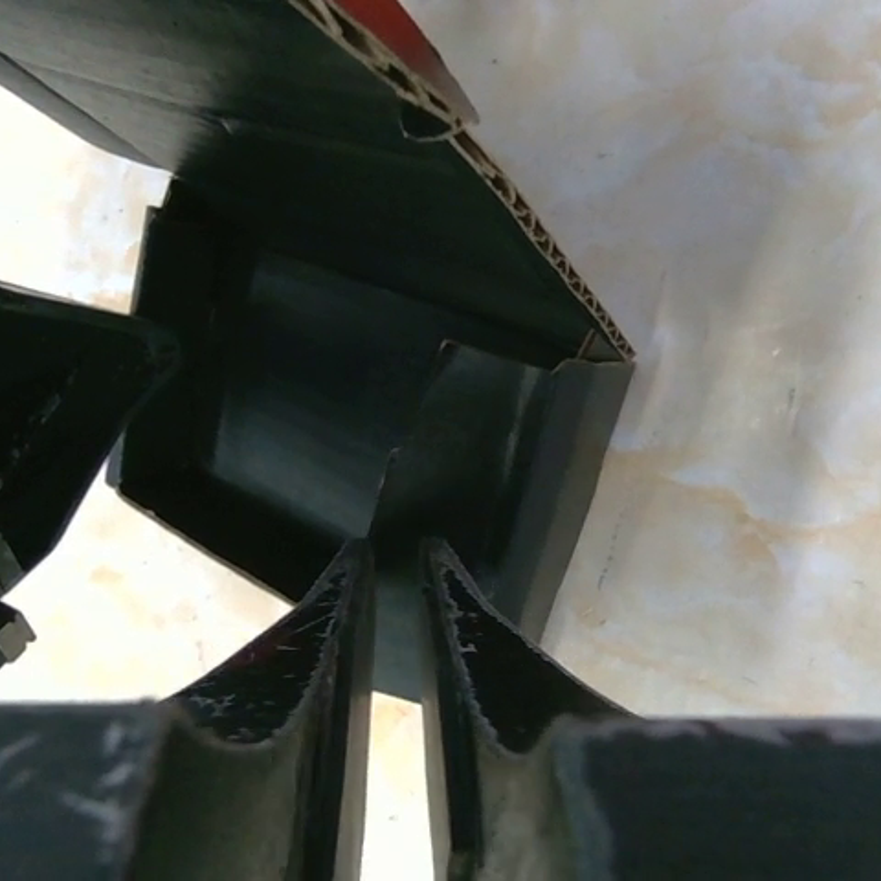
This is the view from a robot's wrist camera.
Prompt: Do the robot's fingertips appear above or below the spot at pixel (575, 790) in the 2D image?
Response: Above

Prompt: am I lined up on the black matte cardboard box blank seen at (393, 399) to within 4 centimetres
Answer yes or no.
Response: Yes

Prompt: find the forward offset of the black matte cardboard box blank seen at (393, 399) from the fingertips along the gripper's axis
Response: About 6 centimetres

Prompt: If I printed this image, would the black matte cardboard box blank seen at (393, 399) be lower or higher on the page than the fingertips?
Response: Higher

